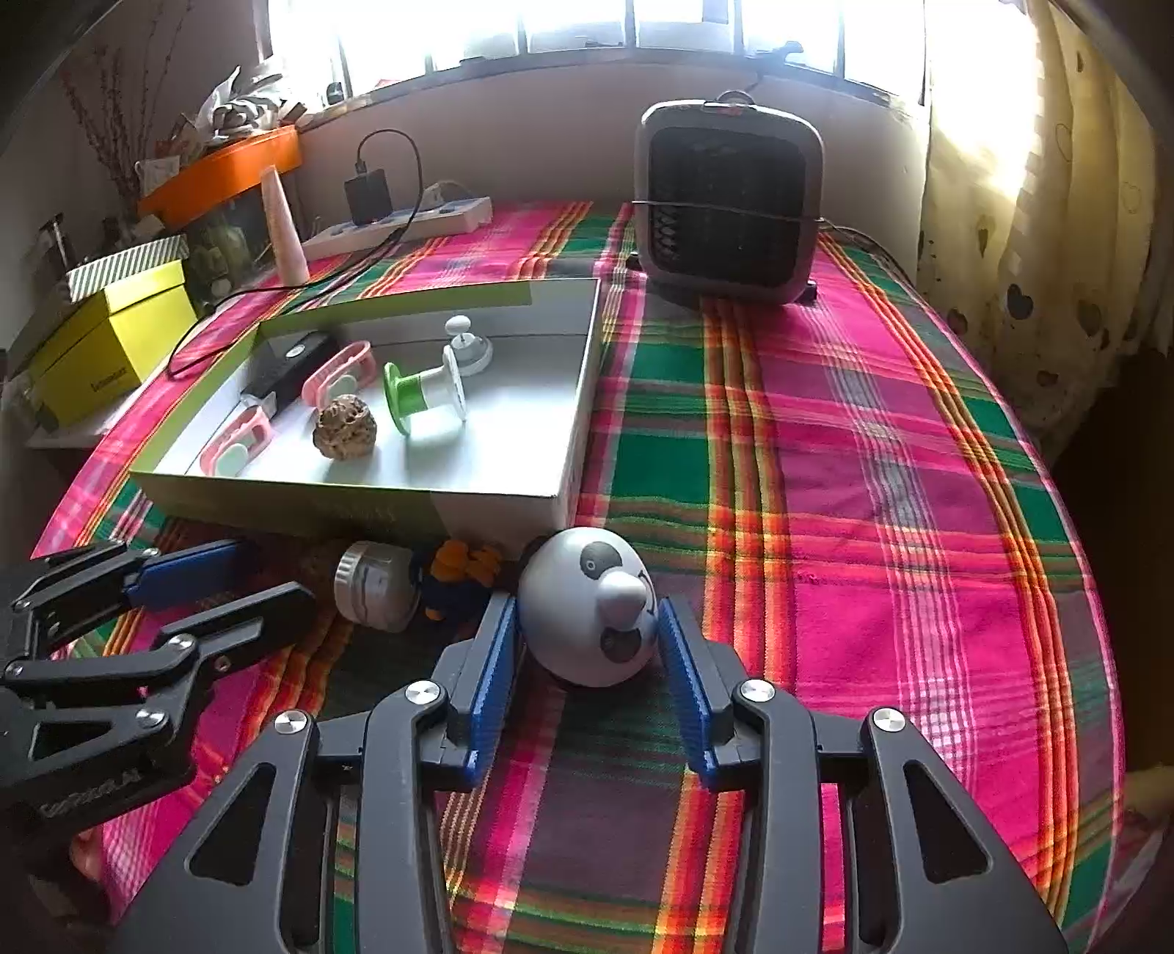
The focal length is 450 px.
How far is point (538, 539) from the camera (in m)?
0.130
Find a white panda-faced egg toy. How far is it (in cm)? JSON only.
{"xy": [587, 605], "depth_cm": 10.7}
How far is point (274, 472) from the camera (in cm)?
18.5
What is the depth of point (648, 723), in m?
0.112
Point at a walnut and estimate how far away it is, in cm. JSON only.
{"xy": [344, 428], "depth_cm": 16.7}
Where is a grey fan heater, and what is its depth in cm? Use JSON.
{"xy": [726, 197], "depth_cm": 21.2}
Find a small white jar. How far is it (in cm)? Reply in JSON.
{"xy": [374, 587], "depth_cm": 11.8}
